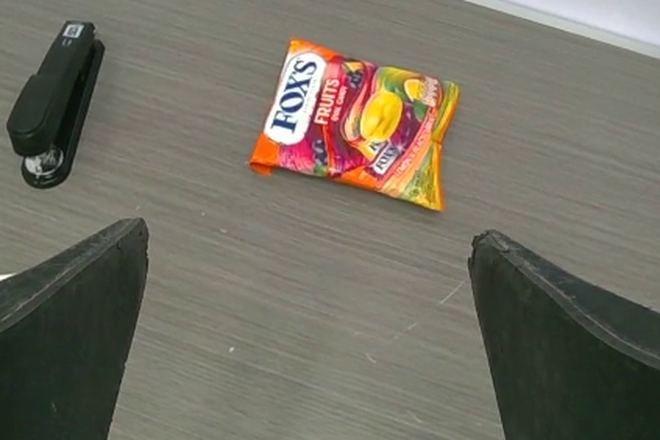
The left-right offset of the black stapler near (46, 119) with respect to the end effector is 196mm to the left.
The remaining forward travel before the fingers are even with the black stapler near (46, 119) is 228mm.
